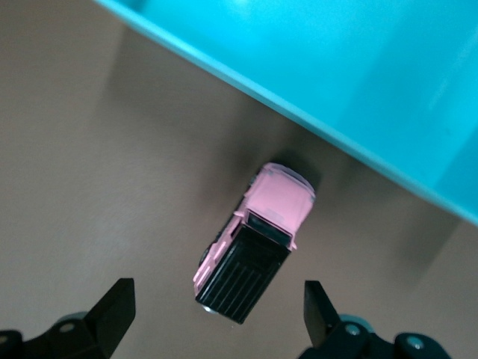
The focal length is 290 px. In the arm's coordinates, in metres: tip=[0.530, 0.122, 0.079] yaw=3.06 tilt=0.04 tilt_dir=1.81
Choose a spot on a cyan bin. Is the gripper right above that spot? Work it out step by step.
Cyan bin: at (358, 67)
Spot straight below the gripper: (222, 277)
Gap right in the picture ≈ 0.102 m
Gap up in the picture ≈ 0.133 m
Picture right, in the arm's axes = (cos(yaw), sin(yaw)) = (cos(3.06), sin(3.06)) = (-0.997, 0.082)
Picture up, in the arm's axes = (-sin(yaw), cos(yaw)) = (-0.082, -0.997)
Move = gap right · picture right + gap up · picture up = 0.102 · (-0.997, 0.082) + 0.133 · (-0.082, -0.997) = (-0.113, -0.124) m
New position = tip + move = (0.530, 0.122) + (-0.113, -0.124) = (0.417, -0.002) m
Length of the move = √((-0.113)² + (-0.124)²) = 0.168 m
Lined up (within 0.02 m)? 0.168 ≥ 0.02, so no
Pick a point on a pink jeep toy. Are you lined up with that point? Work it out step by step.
Pink jeep toy: at (254, 242)
Spot straight below the gripper: (222, 277)
Gap right in the picture ≈ 0.019 m
Gap up in the picture ≈ 0.022 m
Picture right, in the arm's axes = (cos(yaw), sin(yaw)) = (cos(3.06), sin(3.06)) = (-0.997, 0.082)
Picture up, in the arm's axes = (-sin(yaw), cos(yaw)) = (-0.082, -0.997)
Move = gap right · picture right + gap up · picture up = 0.019 · (-0.997, 0.082) + 0.022 · (-0.082, -0.997) = (-0.021, -0.020) m
New position = tip + move = (0.530, 0.122) + (-0.021, -0.020) = (0.509, 0.102) m
Length of the move = √((-0.021)² + (-0.020)²) = 0.029 m
Lined up (within 0.02 m)? 0.029 ≥ 0.02, so no
